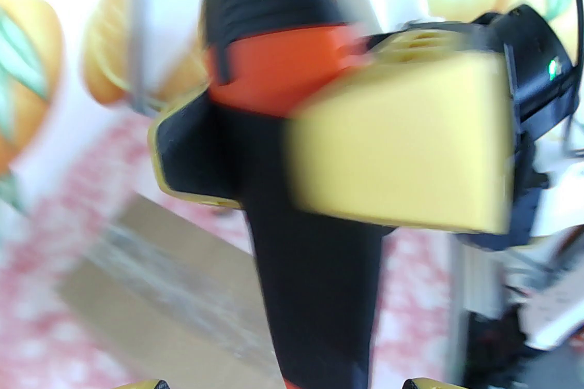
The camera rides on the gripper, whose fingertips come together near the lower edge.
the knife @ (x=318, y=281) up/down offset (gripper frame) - Up by 3 cm
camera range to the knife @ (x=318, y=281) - 8 cm
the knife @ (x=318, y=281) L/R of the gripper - Right
